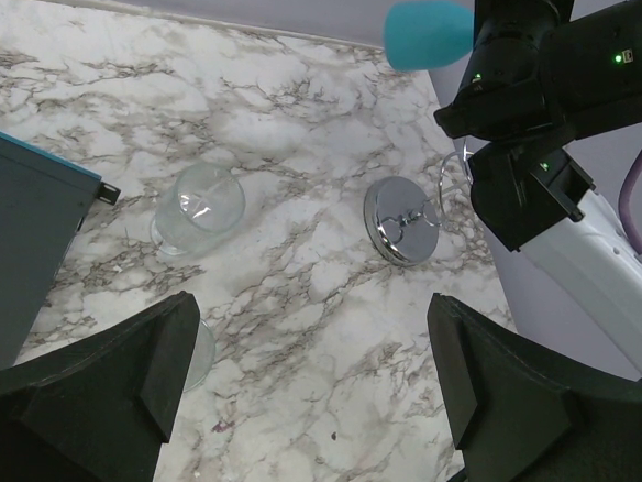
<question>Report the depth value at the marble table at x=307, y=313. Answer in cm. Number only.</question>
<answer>55.5</answer>
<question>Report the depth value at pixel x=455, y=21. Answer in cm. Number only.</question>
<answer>48.3</answer>
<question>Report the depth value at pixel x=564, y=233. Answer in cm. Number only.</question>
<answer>30.5</answer>
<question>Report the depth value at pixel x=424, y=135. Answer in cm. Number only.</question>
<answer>79.6</answer>
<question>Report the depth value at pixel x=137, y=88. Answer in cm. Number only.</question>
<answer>51.0</answer>
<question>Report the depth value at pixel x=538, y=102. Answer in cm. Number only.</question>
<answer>28.1</answer>
